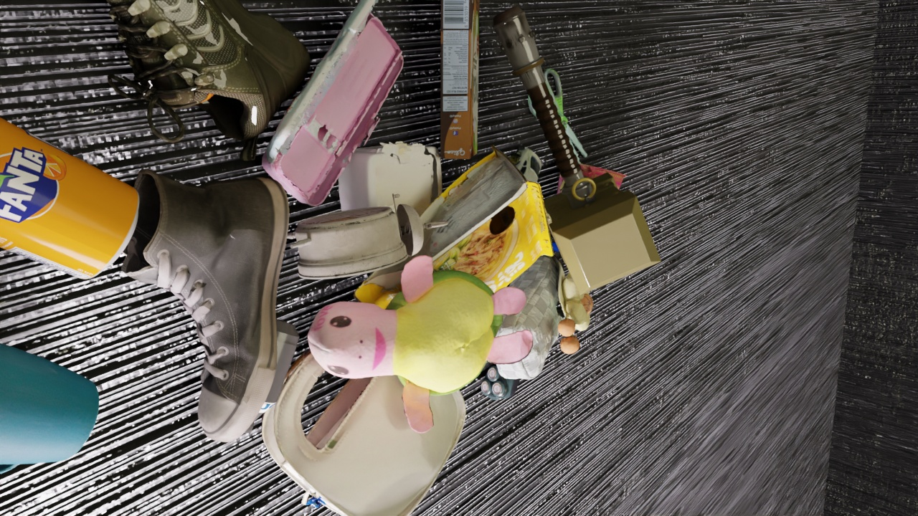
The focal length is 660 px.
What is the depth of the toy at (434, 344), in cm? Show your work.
Opposite edges: (308, 333), (531, 345)
True size ≈ 23.2 cm
Apparent size = √((531 - 308)² + (345 - 333)²) = 223 px
Distance = focal length × true size / apparent size = 660 × 23.2 / 223 = 68.7 cm
